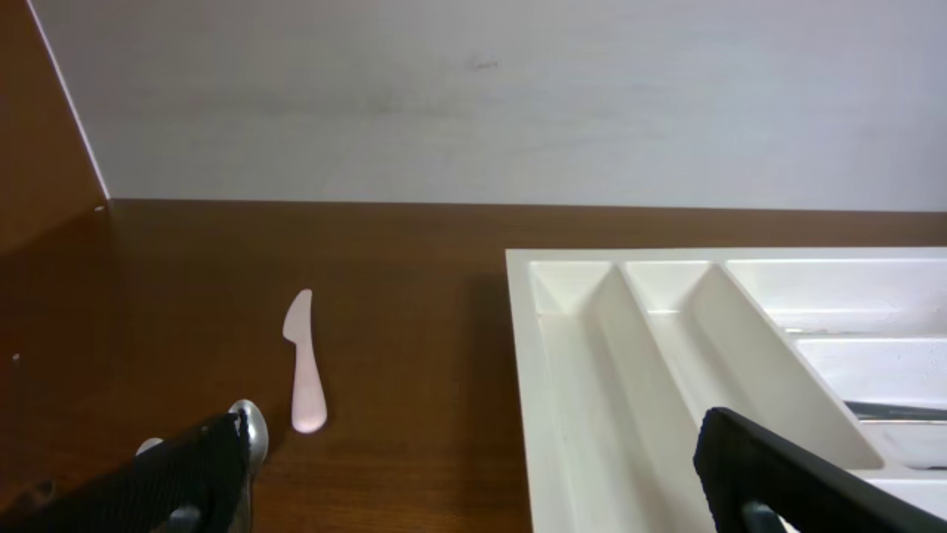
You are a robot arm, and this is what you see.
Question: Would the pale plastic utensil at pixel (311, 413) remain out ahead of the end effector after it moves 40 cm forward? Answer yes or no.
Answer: no

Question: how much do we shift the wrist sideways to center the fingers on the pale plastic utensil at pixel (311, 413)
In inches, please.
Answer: left 4.1

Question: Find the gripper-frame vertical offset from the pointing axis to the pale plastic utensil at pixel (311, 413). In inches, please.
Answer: down 5.8

